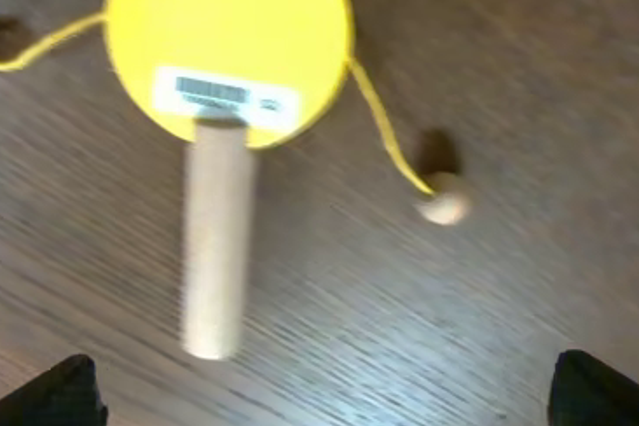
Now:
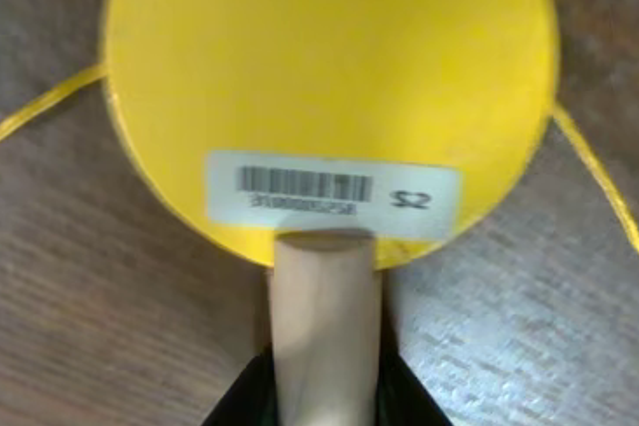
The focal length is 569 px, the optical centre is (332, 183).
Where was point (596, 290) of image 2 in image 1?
[368, 205]
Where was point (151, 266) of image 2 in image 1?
[93, 160]
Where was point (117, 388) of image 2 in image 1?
[62, 247]
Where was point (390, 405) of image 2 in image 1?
on the gripper
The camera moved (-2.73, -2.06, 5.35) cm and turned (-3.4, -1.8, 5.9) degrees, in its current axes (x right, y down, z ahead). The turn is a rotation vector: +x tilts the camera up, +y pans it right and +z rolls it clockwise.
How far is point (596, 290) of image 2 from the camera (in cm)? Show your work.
In image 1: (368, 205)
Lens distortion: small
Corrected for the turn = (368, 205) rotated by (3.4, 1.8, -5.9) degrees = (386, 167)
Disparity in x = 386 - 596 = -210 px
Pixels from centre = 386 - 332 = 54 px
Depth = (focal length * move right - pixels from centre * move ahead) / disparity = (569 * (-2.73) - 54 * 5.35) / (-210) = (-1553.37 - 288.9) / (-210) = -1842.27 / (-210) = 8.8 cm
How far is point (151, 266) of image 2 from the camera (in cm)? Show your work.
In image 1: (93, 160)
Lens distortion: small
Corrected for the turn = (93, 160) rotated by (3.4, 1.8, -5.9) degrees = (110, 150)
Disparity in y = 150 - 266 = -116 px
Pixels from centre = 150 - 183 = -33 px
Depth = (focal length * move down - pixels from centre * move ahead) / disparity = (569 * (-2.06) - (-33) * 5.35) / (-116) = (-1172.14 - (-176.55)) / (-116) = -995.59 / (-116) = 8.6 cm
